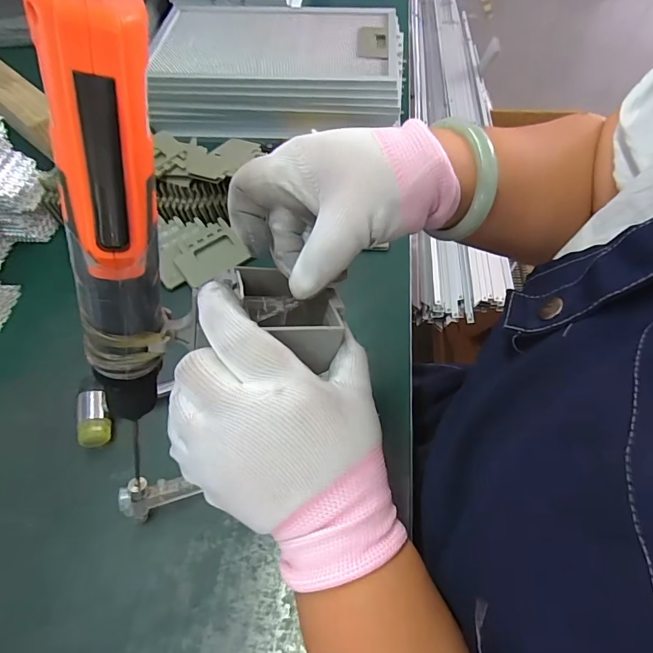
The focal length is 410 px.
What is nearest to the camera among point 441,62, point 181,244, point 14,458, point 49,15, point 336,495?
point 49,15

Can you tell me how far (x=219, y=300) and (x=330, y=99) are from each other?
44.3cm

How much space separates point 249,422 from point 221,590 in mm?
206

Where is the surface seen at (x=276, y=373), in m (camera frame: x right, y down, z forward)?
(-0.021, 0.022, 0.191)

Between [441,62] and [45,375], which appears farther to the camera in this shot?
[441,62]

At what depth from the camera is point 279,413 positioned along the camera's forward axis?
0.613 ft

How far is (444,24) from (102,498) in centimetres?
126.6

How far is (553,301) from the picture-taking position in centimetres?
21.0

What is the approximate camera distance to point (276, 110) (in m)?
0.56

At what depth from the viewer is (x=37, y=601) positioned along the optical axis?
0.34m

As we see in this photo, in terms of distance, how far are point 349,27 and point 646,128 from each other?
1.823 feet

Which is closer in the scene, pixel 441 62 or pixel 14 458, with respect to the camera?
pixel 14 458

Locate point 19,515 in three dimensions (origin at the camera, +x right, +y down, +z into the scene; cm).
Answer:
(-24.9, 15.6, 37.3)

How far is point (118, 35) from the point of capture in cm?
14.4

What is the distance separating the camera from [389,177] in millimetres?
207

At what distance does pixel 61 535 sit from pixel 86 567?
3.7 cm

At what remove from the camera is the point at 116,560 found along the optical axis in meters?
0.34

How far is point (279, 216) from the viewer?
9.80 inches

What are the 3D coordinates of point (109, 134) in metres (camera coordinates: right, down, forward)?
(-0.077, -0.069, 0.160)

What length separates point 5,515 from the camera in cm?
37.5

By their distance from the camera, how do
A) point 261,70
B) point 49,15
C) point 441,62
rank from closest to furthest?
1. point 49,15
2. point 261,70
3. point 441,62

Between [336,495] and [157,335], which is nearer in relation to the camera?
[336,495]

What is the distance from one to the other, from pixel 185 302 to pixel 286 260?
252mm
